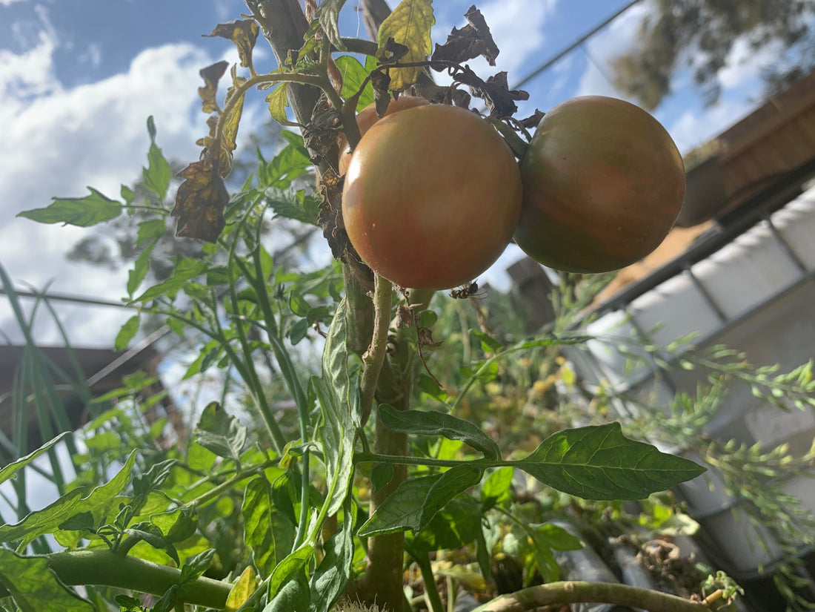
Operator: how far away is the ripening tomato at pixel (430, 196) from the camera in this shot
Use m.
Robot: 0.210
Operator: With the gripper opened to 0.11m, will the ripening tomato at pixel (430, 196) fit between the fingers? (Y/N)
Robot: Y
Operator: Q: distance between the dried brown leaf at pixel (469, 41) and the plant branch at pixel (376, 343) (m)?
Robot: 0.127
